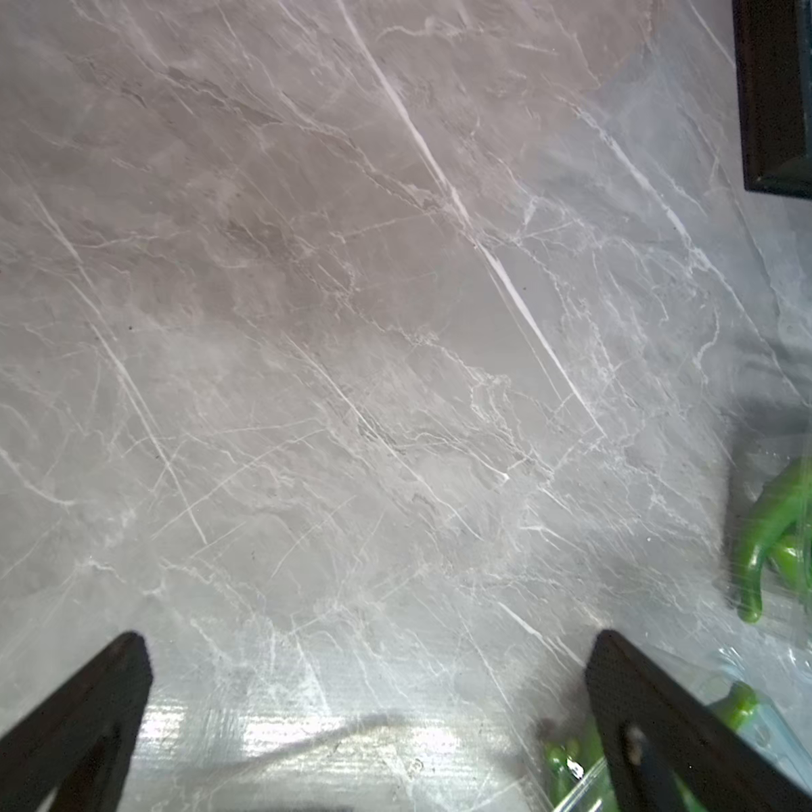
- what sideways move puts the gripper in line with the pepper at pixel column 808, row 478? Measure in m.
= 0.239 to the right
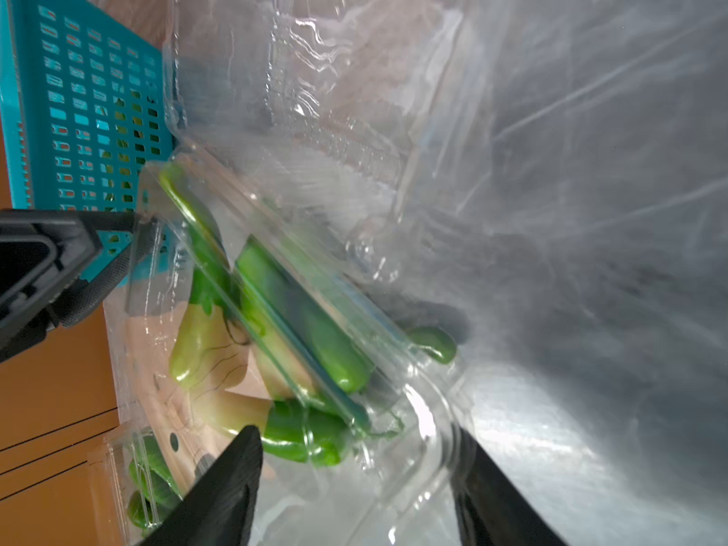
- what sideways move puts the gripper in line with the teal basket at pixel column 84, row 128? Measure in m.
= 0.213 to the left
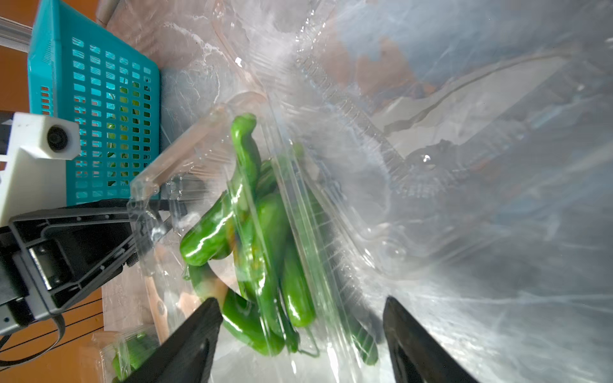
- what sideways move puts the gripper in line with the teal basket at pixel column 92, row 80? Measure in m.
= 0.229 to the left
